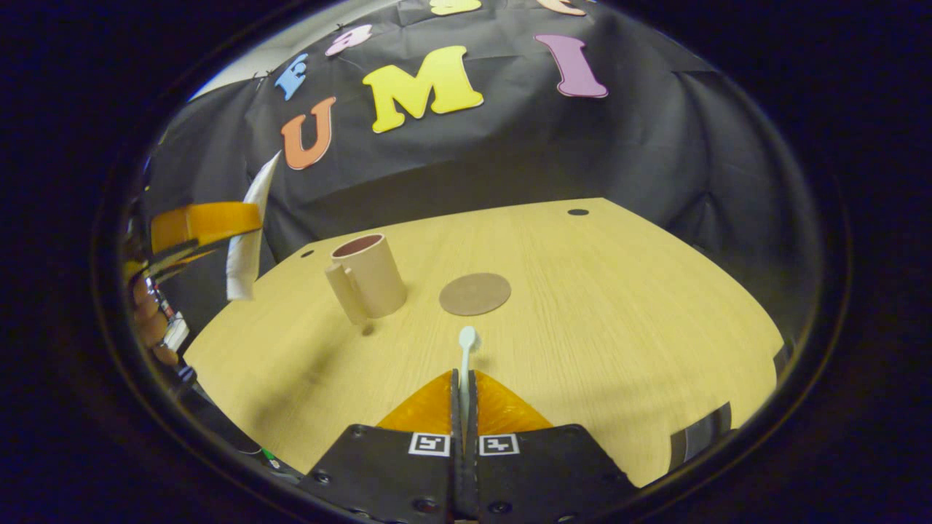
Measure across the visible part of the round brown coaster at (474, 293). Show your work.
True span ≈ 9.3 cm
Opposite edges: (439, 299), (511, 289)
Apparent span = √((511 − 439)² + (299 − 289)²) = 73 px
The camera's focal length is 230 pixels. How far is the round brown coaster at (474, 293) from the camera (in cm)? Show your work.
Distance from the camera = focal length × true span / apparent span = 230 × 9.3 / 73 = 29.3 cm
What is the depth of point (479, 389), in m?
0.12
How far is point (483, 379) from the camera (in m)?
0.13
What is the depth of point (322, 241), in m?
0.80
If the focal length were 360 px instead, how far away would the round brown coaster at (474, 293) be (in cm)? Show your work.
Distance from the camera = focal length × true span / apparent span = 360 × 9.3 / 73 = 45.9 cm
